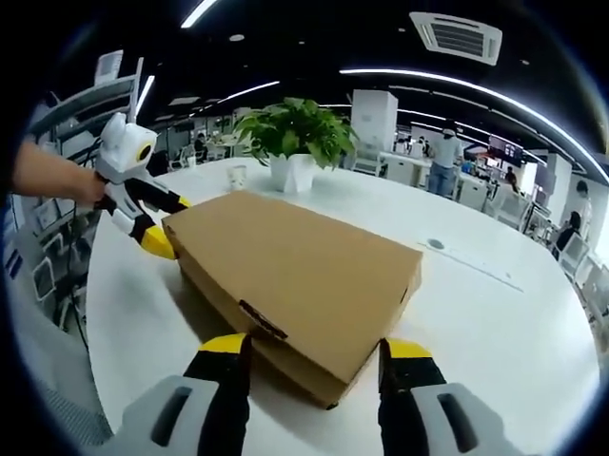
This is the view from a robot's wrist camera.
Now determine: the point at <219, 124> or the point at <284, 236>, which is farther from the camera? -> The point at <219, 124>.
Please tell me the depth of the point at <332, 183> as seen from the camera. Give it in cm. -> 76.7 cm.
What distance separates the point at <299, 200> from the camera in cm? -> 56.7 cm.
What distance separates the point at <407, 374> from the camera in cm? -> 6.6 cm.
